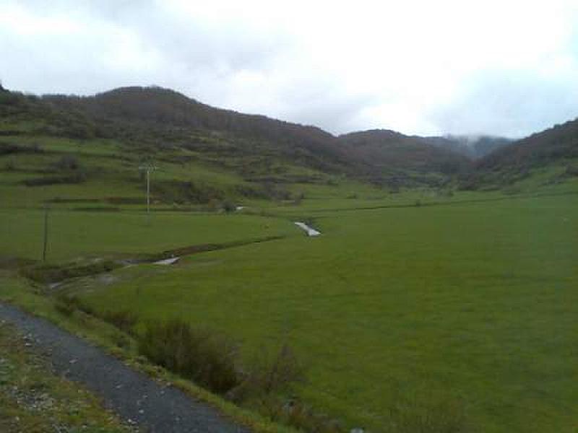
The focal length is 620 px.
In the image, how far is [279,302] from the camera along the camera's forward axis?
1503 inches

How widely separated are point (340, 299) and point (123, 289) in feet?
50.7

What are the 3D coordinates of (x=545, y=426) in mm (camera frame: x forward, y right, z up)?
(19312, 8015, -6591)

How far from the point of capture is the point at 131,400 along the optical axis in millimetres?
15172

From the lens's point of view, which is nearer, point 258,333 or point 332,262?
point 258,333

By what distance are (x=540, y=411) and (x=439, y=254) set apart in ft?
114

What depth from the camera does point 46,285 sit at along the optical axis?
45.6 m

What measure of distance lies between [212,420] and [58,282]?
37527 mm

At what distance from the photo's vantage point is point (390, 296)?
127 ft

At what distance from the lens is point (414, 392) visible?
22250 millimetres

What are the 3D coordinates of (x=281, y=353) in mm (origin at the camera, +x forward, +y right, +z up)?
(22703, -279, -5037)

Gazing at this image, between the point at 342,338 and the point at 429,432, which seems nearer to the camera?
the point at 429,432

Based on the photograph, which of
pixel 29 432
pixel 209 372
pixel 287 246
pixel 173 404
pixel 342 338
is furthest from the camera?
pixel 287 246

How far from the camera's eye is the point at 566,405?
68.0ft

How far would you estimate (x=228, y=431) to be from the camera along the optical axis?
539 inches

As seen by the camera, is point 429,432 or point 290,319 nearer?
point 429,432

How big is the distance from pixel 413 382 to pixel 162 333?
31.3 feet

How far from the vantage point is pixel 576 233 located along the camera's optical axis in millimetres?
64875

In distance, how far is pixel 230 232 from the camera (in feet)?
258

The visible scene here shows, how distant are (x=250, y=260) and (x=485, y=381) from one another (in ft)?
112

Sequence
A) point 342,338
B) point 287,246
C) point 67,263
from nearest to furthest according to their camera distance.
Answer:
point 342,338
point 67,263
point 287,246

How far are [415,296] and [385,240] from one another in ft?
94.2

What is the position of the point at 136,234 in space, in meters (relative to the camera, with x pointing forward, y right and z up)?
(72.19, -17.79, -2.07)
